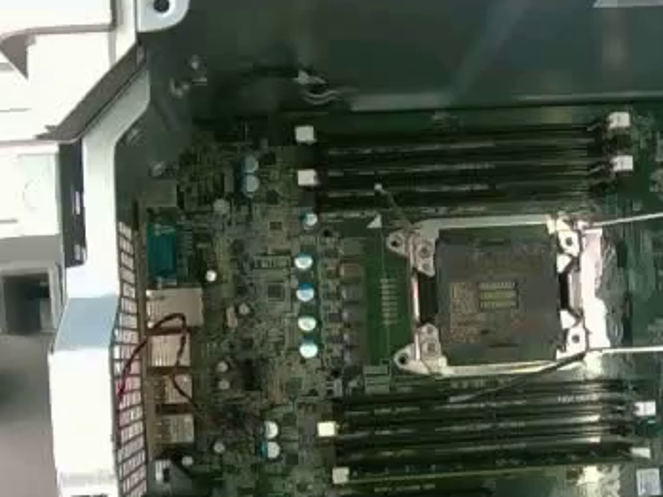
camera to the point at (329, 10) distance pls
Measure in millimeters. Return JSON. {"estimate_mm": 261}
Looking at this photo, what's the depth of the point at (280, 310), in millimeters? Return JSON. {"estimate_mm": 358}
Camera distance of the point at (460, 112), in millimeters? Return JSON. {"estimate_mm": 374}
